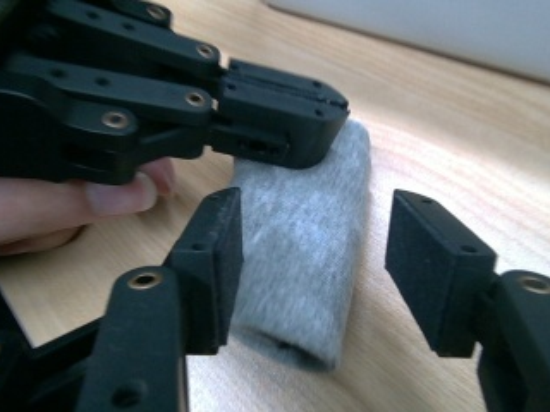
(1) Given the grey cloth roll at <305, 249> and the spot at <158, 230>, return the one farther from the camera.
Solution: The spot at <158, 230> is deeper.
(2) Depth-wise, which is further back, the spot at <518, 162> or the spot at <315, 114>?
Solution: The spot at <518, 162> is further away.
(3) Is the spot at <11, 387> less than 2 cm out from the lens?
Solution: No
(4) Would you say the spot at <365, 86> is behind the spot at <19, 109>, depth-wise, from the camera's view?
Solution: Yes
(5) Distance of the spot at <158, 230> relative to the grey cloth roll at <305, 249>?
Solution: Around 7.8 cm, point to point.
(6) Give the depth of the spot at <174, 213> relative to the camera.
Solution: The camera is 16.5 cm from the spot at <174, 213>.
